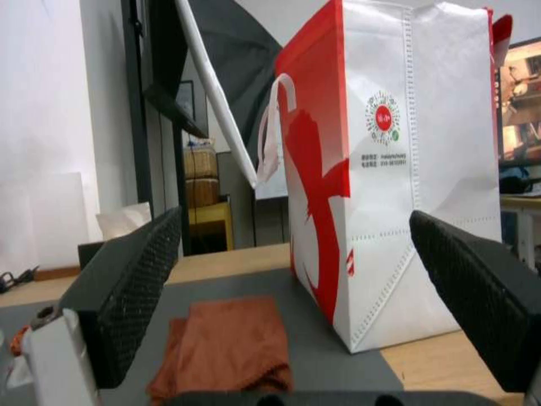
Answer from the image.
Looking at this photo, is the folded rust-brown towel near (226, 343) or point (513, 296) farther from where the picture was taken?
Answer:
the folded rust-brown towel near (226, 343)
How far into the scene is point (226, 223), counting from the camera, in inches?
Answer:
approximately 98.6 in
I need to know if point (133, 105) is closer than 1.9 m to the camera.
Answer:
yes
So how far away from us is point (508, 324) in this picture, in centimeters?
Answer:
approximately 7.4 cm
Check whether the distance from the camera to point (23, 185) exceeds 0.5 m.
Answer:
yes
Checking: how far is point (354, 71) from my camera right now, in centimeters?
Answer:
approximately 29.0 cm
